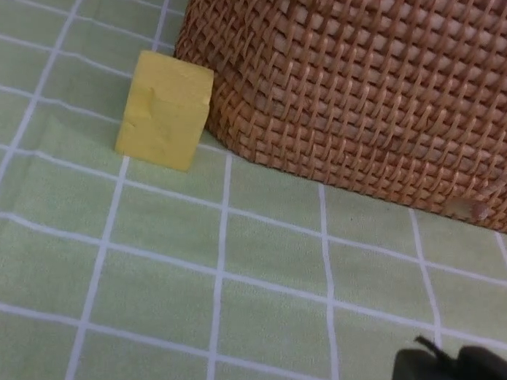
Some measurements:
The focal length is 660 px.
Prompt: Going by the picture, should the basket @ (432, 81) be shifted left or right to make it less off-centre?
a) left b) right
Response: a

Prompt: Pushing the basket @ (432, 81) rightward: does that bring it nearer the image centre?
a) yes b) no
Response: b

